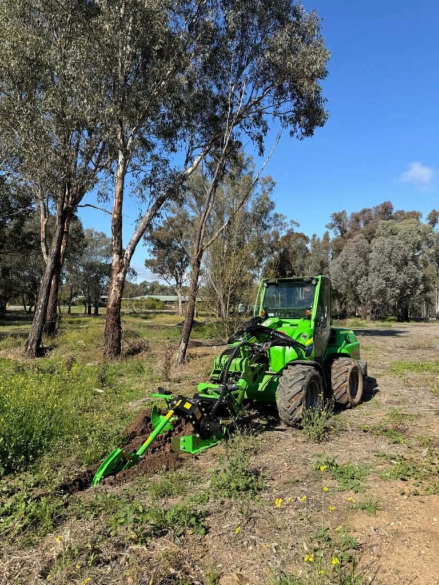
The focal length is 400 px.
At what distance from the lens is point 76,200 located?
58.3 ft

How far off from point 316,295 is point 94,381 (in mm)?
5701

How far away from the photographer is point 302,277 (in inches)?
323

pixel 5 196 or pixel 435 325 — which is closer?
pixel 5 196

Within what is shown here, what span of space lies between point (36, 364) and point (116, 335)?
2.74 metres

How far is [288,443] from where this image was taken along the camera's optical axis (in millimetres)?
5812

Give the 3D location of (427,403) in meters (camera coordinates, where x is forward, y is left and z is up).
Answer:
(8.16, -4.27, -2.27)

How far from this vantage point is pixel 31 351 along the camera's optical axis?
14.6 meters

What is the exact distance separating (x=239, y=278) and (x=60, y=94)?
8834mm

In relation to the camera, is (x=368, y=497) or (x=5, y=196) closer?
(x=368, y=497)

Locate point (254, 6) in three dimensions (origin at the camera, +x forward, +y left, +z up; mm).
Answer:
(13469, -1170, 9679)

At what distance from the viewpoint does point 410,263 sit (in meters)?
45.8

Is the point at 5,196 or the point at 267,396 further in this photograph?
the point at 5,196

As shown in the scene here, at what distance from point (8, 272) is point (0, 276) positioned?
1.69 meters

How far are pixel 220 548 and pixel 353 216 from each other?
6864 cm

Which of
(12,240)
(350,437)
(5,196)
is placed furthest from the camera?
(12,240)

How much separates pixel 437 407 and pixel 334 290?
144 feet

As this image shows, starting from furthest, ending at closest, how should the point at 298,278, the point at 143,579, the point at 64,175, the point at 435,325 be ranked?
the point at 435,325, the point at 64,175, the point at 298,278, the point at 143,579

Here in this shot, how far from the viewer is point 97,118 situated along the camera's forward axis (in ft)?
45.8

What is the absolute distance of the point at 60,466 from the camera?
4852mm

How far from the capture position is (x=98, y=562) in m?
3.18

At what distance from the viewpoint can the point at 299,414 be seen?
594cm

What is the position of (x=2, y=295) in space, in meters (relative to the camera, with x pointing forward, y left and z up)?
(43.12, 23.50, -0.28)
